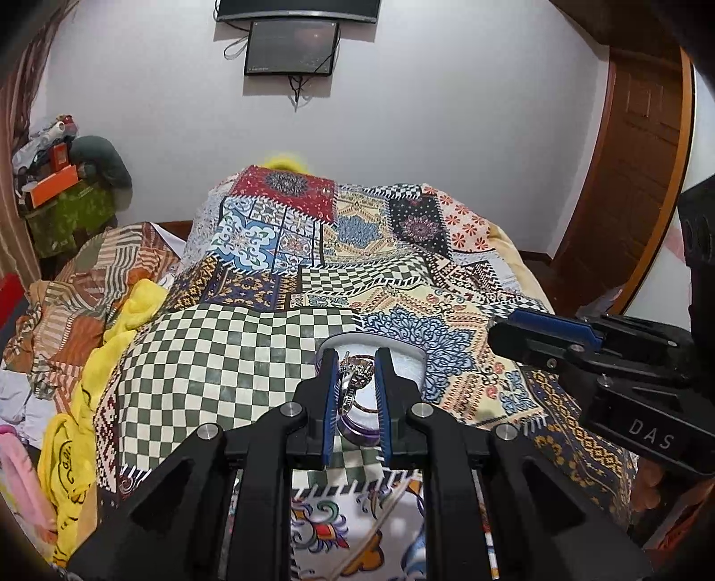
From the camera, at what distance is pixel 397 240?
56.9cm

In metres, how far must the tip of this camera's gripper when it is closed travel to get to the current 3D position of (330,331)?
0.152

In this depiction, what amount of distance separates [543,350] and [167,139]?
1.570 meters

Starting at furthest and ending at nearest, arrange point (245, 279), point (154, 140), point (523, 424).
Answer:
point (154, 140), point (245, 279), point (523, 424)

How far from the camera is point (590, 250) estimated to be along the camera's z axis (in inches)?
54.62

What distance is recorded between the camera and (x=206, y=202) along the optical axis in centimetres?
51.7

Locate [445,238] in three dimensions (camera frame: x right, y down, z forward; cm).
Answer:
(21.1, -12.0, 63.6)

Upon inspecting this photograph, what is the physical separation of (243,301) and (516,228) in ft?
6.468

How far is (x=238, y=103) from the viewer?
98.5 centimetres

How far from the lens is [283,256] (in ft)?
1.495

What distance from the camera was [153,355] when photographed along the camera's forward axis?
206 mm

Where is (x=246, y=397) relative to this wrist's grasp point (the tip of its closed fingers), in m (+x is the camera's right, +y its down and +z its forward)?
(-0.096, 0.060, 0.080)

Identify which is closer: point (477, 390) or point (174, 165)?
point (477, 390)

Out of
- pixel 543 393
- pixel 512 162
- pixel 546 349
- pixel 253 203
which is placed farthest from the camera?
pixel 512 162

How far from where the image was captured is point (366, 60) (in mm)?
957

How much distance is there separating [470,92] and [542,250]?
4.740 ft

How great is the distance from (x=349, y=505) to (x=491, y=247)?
65.4 cm

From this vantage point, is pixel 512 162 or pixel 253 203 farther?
pixel 512 162

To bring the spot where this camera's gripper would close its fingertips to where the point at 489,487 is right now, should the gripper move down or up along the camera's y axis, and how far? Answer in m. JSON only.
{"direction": "down", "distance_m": 0.020}

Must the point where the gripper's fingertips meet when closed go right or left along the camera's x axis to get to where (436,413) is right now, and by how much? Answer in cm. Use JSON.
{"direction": "right", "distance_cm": 2.4}

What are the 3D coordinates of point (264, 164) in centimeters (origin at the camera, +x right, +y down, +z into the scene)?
(-46.1, -60.8, 120.3)

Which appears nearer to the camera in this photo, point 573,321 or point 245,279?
point 573,321

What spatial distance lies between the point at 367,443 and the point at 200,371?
6.12 inches

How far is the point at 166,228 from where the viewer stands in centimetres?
70.0

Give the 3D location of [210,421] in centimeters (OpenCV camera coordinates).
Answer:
(-11.7, 10.5, 17.6)

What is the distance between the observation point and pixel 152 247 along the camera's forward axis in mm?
683

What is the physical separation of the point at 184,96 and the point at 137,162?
17.36 inches
